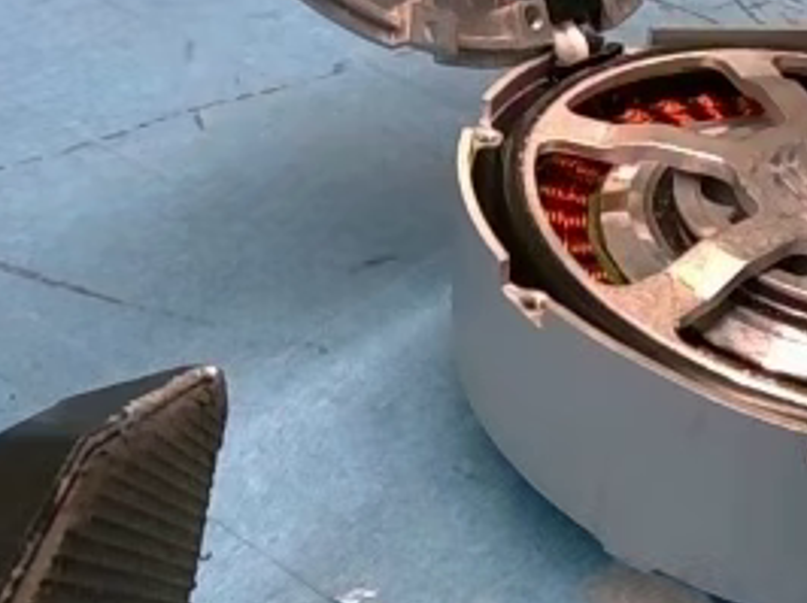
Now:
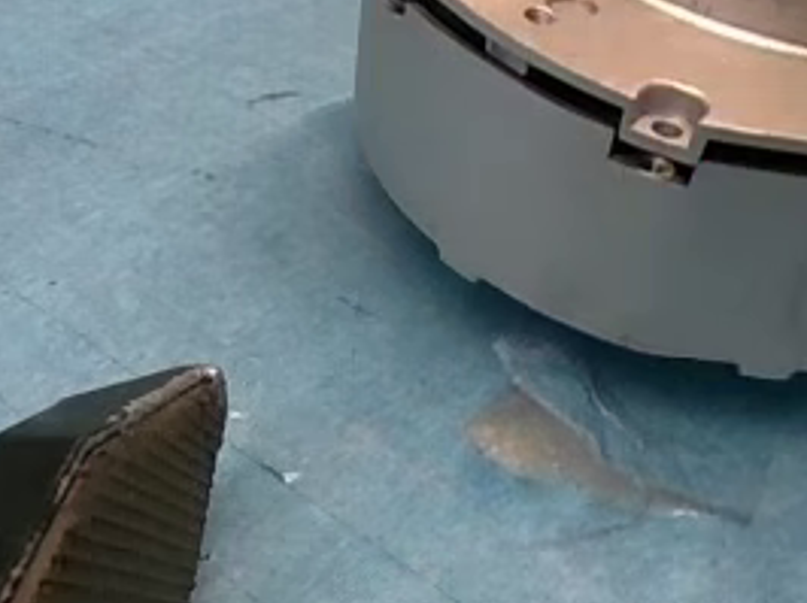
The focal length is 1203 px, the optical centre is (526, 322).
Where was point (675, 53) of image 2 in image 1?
moved
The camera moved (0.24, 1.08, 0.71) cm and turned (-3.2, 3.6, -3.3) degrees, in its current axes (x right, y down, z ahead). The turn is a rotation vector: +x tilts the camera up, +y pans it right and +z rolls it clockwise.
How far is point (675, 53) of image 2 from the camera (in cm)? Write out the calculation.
Same point in image 1: it moved, so can't triangulate
Estimated depth ≈ 11.3 cm
